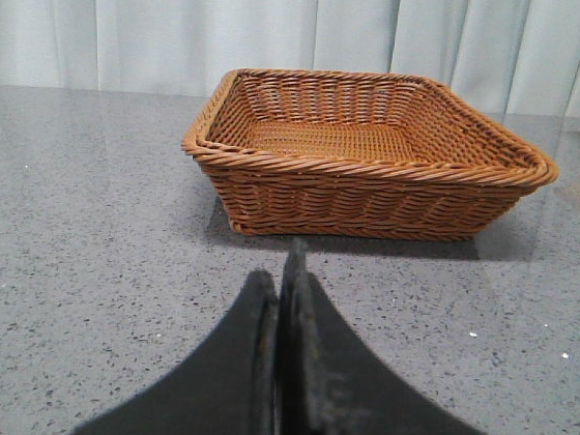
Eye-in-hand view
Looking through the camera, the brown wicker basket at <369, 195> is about 320 mm away.
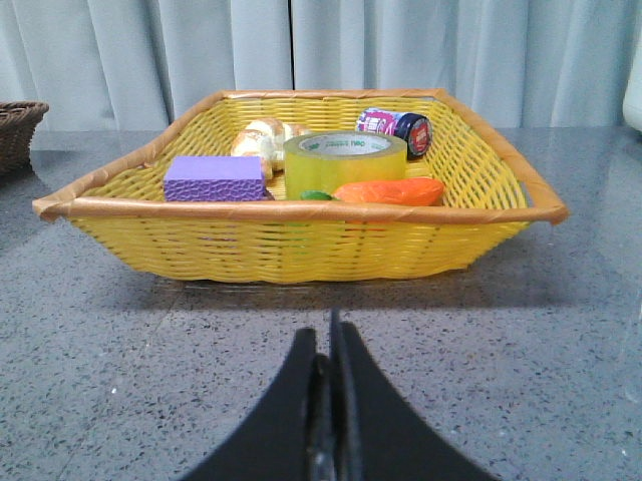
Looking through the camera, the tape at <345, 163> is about 392 mm away.
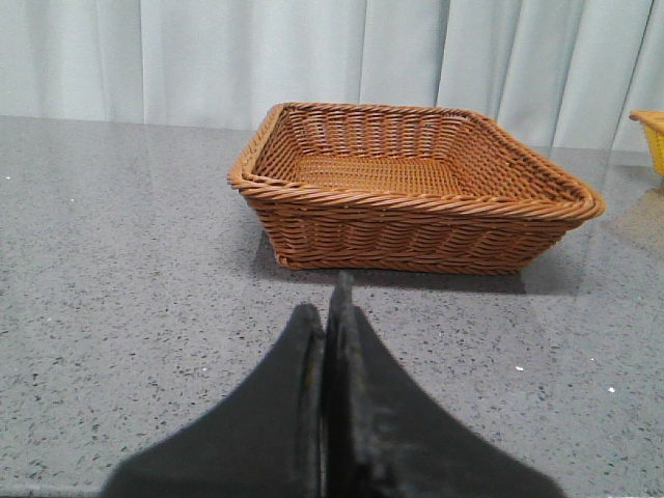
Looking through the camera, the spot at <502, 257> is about 343 mm away.
